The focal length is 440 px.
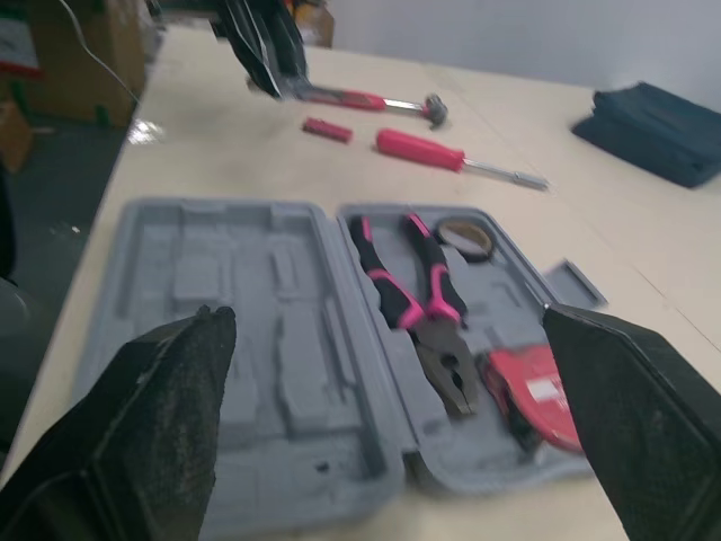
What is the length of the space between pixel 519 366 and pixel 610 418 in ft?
0.48

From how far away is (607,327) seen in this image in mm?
78

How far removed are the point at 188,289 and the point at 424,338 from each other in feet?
0.42

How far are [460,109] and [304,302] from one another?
0.44 m

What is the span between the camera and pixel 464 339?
24.4 cm

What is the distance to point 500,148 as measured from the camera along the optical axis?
1.668 ft

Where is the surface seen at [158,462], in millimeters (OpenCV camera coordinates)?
(-29, 27, 62)

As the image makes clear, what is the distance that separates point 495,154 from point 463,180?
0.09 meters

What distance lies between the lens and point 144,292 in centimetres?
22.8

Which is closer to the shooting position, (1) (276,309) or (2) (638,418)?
(2) (638,418)

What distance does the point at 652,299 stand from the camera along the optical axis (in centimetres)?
32.6

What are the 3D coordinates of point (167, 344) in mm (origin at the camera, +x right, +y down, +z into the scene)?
(-31, 11, 70)

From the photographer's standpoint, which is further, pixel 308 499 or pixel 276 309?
pixel 276 309

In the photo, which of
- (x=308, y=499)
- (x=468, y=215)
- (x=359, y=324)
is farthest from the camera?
(x=468, y=215)

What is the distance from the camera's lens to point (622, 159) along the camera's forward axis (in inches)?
21.81

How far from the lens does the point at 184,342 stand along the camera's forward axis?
0.07 m

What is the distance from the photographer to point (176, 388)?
2.66 inches

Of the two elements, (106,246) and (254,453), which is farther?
(106,246)

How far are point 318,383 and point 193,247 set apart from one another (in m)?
0.12

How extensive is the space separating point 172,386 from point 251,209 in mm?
221

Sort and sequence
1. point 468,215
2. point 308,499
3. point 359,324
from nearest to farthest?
point 308,499
point 359,324
point 468,215

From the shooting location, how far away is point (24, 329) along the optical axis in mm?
328

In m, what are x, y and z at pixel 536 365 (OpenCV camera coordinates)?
(0.085, 0.046, 0.218)
